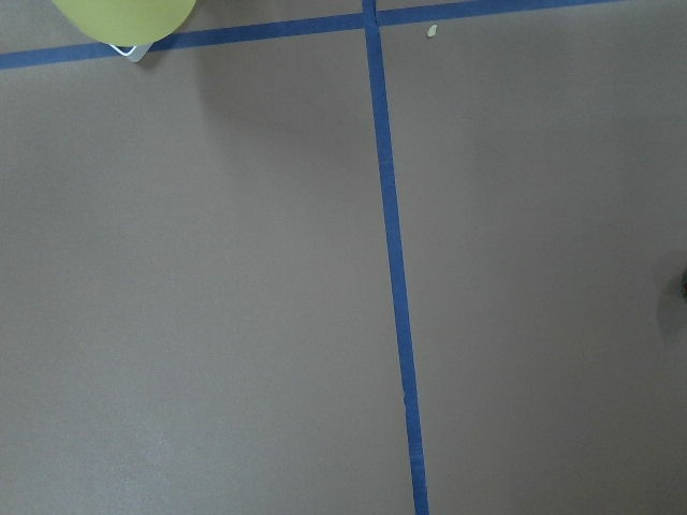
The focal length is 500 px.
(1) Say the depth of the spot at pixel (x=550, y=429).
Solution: 35.5 cm.
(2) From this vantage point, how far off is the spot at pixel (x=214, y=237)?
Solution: 34.0 cm.
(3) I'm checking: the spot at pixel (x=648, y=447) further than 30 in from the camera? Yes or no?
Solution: No.
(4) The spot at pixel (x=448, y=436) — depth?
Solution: 35.5 cm.
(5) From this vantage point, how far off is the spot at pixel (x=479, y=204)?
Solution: 34.0 cm.
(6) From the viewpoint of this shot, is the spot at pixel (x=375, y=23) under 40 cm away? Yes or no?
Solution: Yes.
